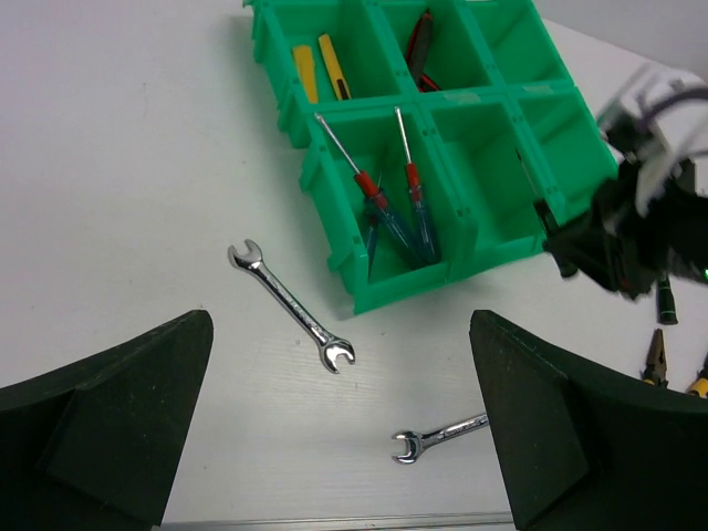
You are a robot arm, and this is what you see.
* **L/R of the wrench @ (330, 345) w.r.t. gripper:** Left
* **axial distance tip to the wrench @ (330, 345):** 4.8 inches
